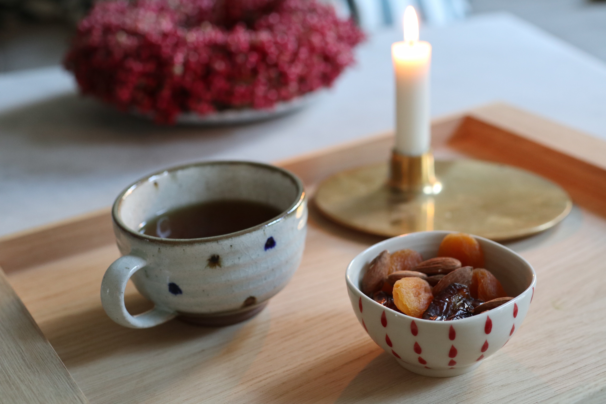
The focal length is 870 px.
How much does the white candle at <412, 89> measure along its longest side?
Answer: 10.1 cm
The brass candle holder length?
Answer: 17.1 cm
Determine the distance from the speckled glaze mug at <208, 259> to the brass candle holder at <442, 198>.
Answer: 21.4 cm
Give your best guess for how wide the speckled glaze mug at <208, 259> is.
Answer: 11.3 cm
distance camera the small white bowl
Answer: 40.2 cm
